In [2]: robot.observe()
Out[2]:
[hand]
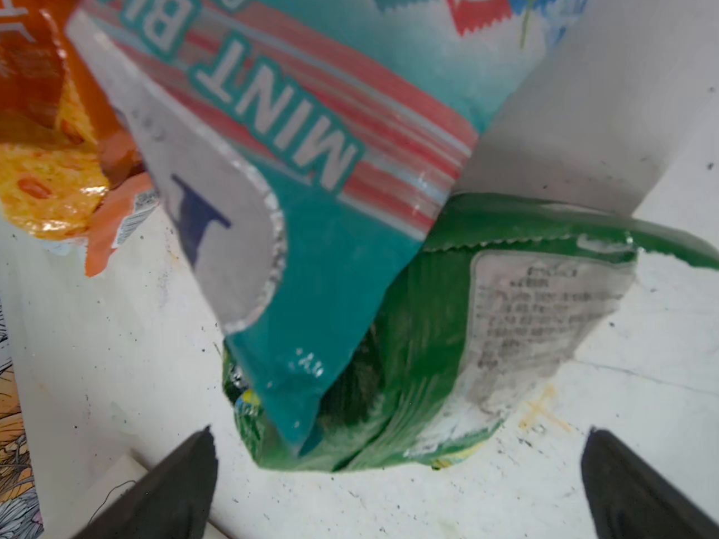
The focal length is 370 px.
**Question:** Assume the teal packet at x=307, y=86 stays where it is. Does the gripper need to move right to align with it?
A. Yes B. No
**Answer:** B.

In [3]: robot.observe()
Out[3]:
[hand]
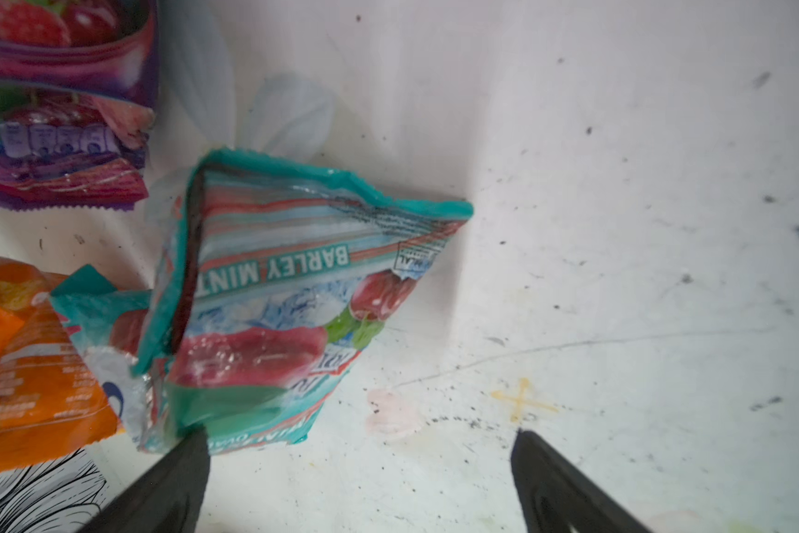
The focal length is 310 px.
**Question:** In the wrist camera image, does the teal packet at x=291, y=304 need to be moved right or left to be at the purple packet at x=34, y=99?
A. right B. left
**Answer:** B.

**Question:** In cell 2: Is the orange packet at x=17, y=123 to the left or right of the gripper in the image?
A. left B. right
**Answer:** A.

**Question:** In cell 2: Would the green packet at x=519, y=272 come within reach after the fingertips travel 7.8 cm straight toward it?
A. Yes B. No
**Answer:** A.

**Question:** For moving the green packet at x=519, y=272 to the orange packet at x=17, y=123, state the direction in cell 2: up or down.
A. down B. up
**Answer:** B.

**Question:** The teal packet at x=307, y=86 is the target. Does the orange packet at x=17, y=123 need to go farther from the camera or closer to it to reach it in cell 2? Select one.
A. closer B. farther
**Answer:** A.

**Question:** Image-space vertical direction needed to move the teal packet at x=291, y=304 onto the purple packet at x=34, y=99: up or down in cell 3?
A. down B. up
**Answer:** B.

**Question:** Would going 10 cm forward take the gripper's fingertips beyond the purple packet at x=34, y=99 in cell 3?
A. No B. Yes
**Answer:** B.

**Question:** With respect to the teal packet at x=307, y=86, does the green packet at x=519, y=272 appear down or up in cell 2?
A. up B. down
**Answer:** B.

